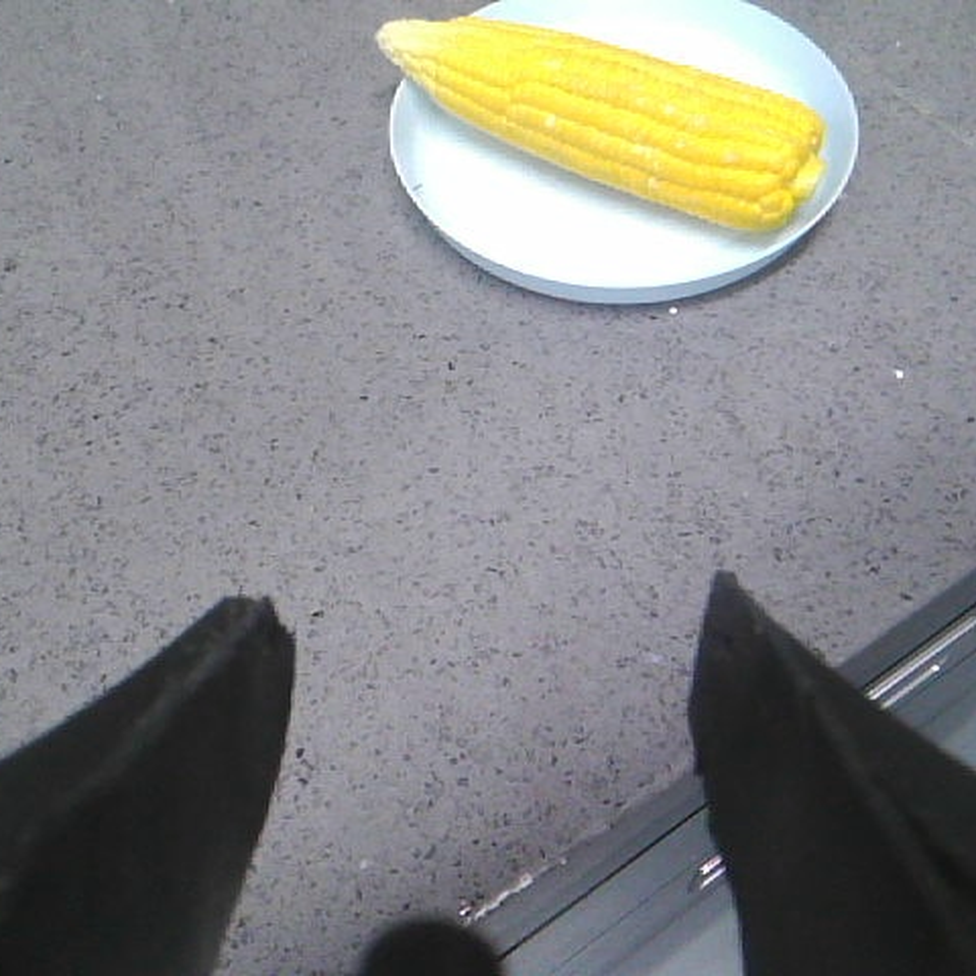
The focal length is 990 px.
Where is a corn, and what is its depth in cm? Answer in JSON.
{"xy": [714, 147], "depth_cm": 35.2}
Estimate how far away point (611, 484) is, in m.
0.326
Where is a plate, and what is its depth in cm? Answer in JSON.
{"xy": [560, 234], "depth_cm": 38.4}
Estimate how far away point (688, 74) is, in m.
0.365
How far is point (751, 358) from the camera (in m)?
0.352
